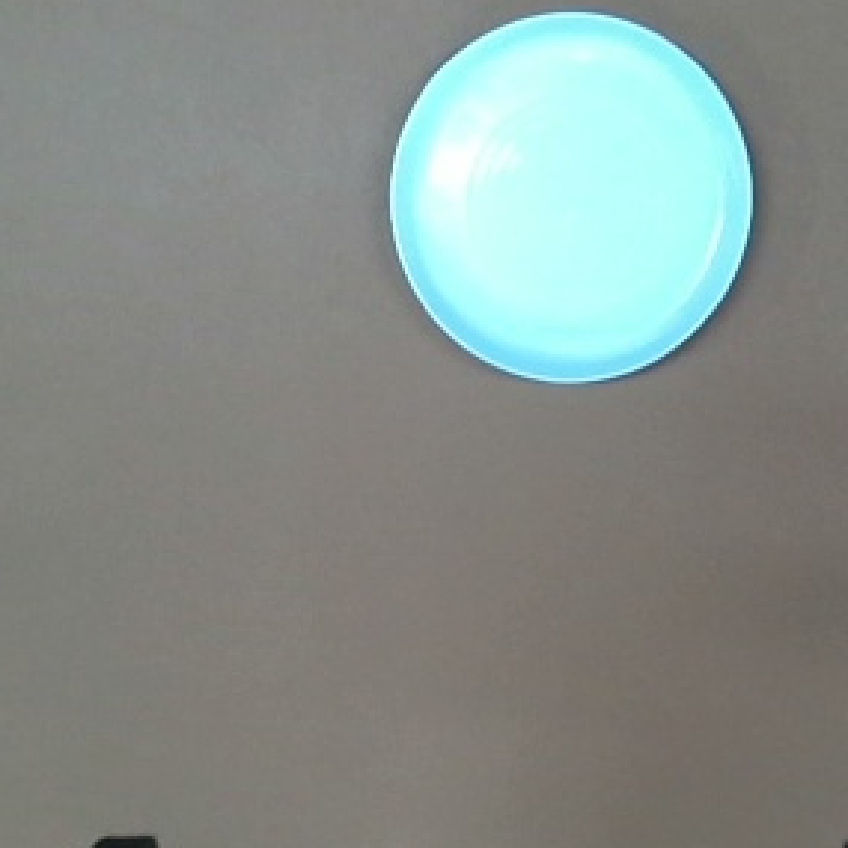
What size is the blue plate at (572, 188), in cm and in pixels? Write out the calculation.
Physical size ≈ 18.5 cm
Opposite edges: (442, 326), (699, 69)
Apparent size = √((699 - 442)² + (326 - 69)²) = 363 px
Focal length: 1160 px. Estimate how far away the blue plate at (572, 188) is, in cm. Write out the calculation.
Distance from the camera = focal length × physical size / apparent size = 1160 × 18.5 / 363 = 59.1 cm
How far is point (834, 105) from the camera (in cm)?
59.0
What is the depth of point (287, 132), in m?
0.607
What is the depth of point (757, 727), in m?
0.656
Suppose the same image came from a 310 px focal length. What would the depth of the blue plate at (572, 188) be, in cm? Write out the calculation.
Distance from the camera = focal length × physical size / apparent size = 310 × 18.5 / 363 = 15.8 cm
